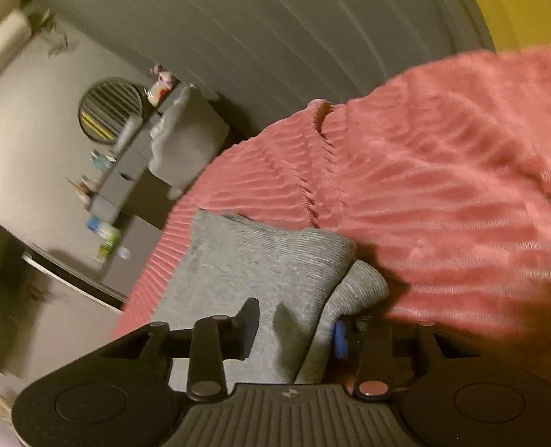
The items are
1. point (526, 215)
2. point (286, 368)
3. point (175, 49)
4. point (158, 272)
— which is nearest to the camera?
point (526, 215)

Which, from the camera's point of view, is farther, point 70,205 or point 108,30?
point 70,205

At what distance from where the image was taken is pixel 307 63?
0.928 meters

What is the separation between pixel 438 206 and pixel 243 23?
41.24 inches

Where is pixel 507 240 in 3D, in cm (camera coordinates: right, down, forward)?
(9.8, 0.6, 9.2)

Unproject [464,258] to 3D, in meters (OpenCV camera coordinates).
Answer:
(0.083, 0.014, 0.106)

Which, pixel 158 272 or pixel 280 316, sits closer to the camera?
pixel 280 316

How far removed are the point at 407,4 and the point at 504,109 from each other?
683 mm

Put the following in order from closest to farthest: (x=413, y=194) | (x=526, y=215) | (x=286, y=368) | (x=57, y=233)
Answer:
1. (x=526, y=215)
2. (x=286, y=368)
3. (x=413, y=194)
4. (x=57, y=233)

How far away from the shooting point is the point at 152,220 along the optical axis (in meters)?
1.447

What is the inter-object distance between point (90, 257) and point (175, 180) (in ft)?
2.780

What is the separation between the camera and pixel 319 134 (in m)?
0.260

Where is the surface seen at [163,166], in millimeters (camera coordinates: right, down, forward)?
(-519, -264, 1242)

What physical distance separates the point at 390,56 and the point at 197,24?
0.765 metres

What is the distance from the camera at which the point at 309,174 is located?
24.3 centimetres

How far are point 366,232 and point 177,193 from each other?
1405 mm

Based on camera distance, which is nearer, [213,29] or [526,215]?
[526,215]

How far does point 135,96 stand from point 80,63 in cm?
52.9

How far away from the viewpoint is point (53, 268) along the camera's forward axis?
1.273m

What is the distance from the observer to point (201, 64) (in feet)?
3.963

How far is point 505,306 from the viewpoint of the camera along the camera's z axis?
3.21 inches

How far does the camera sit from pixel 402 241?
139 millimetres

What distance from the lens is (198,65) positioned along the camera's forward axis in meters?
1.227
